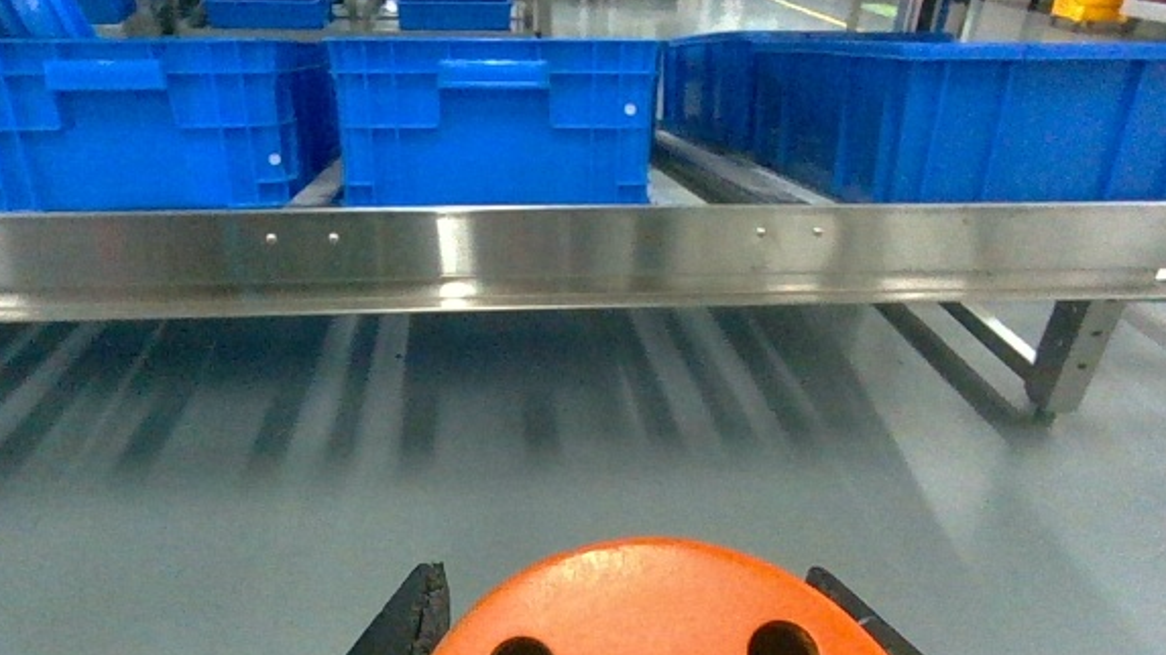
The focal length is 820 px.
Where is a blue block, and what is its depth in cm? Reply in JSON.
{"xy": [871, 123], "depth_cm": 86.9}
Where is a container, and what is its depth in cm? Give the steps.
Position in the image: (450, 123)
Edges: (340, 121), (650, 121)
Size in pixels = 650 - 340 = 310 px
Actual size ≈ 29.4 cm
Distance from the camera = focal length · actual size / size in pixels = 820 · 29.4 / 310 = 77.8 cm
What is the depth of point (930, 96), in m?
0.787
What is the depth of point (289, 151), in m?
0.847
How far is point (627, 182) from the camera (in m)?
0.820
